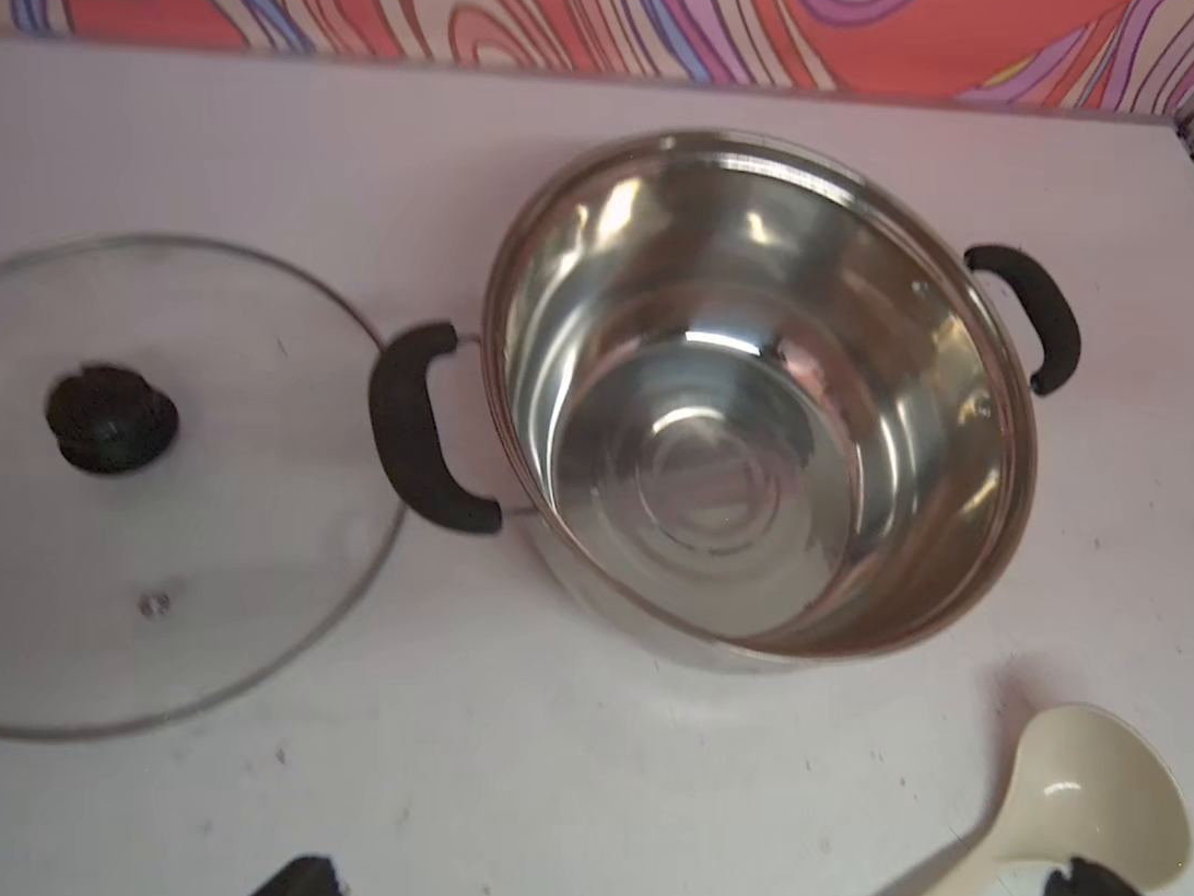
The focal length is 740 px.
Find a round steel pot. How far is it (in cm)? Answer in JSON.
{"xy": [756, 380], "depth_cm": 46.7}
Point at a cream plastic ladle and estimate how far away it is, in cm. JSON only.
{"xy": [1091, 799], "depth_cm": 41.8}
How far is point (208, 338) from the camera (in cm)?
38.5
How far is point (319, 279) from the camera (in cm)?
41.7
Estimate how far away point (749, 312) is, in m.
0.448
